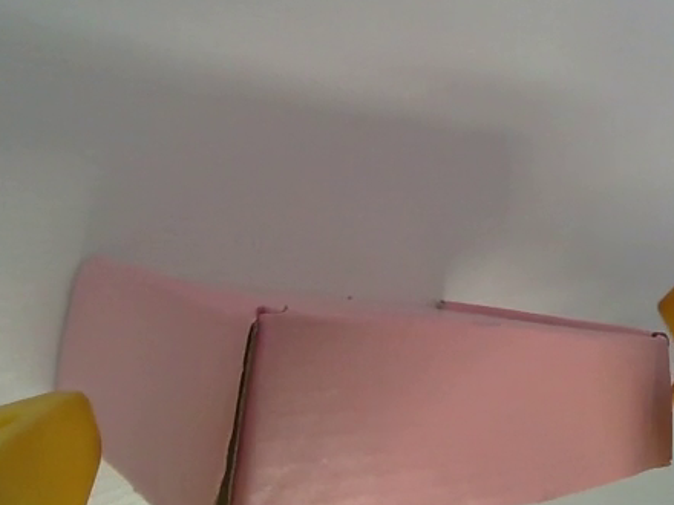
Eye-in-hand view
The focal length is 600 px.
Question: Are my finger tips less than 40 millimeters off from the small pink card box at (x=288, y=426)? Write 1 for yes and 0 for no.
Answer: 1

